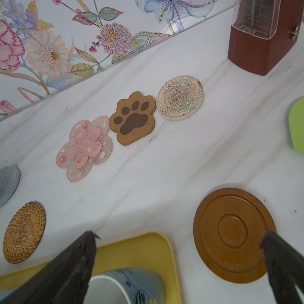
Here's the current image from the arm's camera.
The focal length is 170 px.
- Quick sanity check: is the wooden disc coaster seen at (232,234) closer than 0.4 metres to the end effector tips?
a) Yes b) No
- a) Yes
